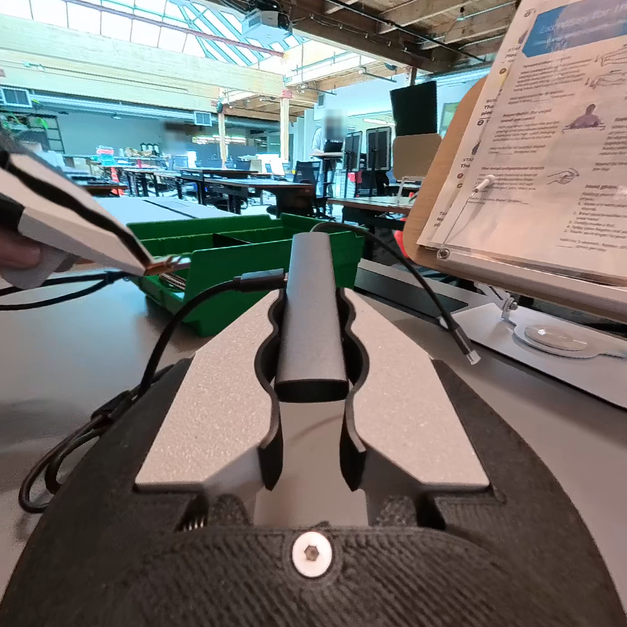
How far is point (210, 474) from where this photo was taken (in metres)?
0.063

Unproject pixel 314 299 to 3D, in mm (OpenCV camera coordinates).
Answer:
(0, -5, 126)

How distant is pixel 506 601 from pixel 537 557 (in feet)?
0.041

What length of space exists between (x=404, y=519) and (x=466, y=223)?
0.353 m

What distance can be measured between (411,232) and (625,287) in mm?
208

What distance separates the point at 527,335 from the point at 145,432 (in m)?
0.441

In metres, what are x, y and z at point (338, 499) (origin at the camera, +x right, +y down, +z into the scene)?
(0.015, 0.113, 0.199)

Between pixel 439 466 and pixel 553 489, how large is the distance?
2.0 cm

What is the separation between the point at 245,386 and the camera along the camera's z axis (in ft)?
0.274

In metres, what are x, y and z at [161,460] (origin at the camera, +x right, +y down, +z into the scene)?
(-0.031, 0.030, 0.066)

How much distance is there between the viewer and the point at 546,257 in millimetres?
292

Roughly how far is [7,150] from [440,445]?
285 millimetres

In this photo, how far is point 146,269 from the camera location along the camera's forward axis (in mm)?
218

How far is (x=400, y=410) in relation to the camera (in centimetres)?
7.7

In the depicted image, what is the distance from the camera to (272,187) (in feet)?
10.988

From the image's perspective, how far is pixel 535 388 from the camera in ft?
1.037

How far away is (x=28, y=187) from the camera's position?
0.188 meters

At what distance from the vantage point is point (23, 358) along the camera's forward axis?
0.325 metres
